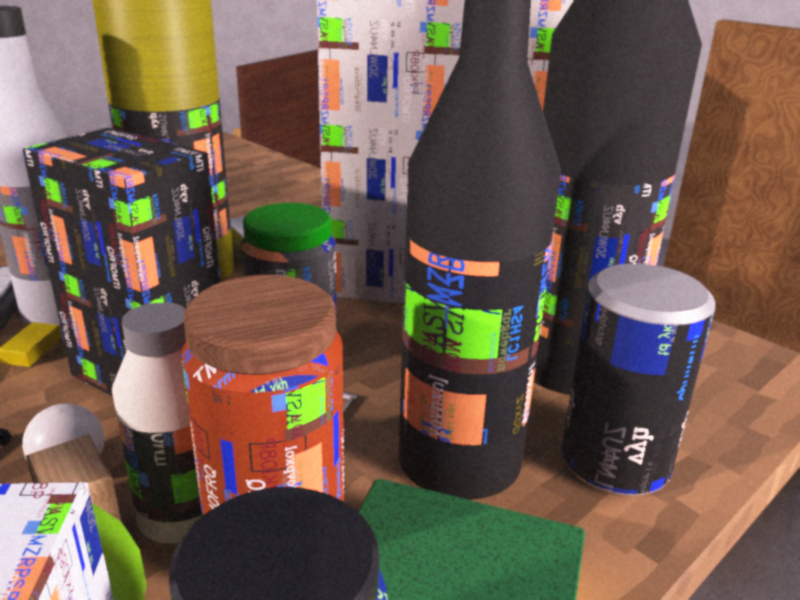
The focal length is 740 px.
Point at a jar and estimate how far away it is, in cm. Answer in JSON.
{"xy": [264, 388], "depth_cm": 28.9}
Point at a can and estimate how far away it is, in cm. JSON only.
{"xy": [635, 376], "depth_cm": 38.8}
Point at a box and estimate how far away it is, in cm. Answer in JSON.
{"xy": [120, 236], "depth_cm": 42.4}
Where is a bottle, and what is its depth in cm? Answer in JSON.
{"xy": [157, 422], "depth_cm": 35.2}
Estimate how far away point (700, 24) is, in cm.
246.3
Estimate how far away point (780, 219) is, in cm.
150.5
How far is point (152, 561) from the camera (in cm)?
37.8
